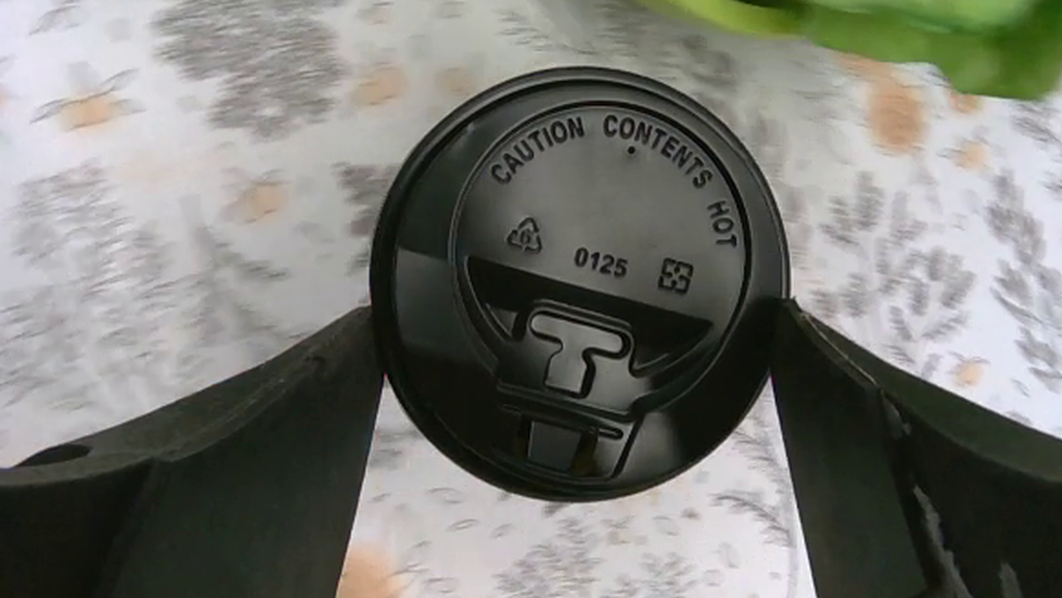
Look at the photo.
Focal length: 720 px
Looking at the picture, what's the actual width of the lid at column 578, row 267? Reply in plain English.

The true width of the lid at column 578, row 267 is 8.2 centimetres.

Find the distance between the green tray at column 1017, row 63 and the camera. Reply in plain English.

Relative to the camera, the green tray at column 1017, row 63 sits at a depth of 19.3 centimetres.

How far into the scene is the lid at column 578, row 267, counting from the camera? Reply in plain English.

In camera coordinates, the lid at column 578, row 267 has a depth of 14.1 centimetres.

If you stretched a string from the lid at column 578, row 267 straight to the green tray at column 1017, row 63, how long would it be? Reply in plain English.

Between the lid at column 578, row 267 and the green tray at column 1017, row 63, the distance is 13.9 centimetres.

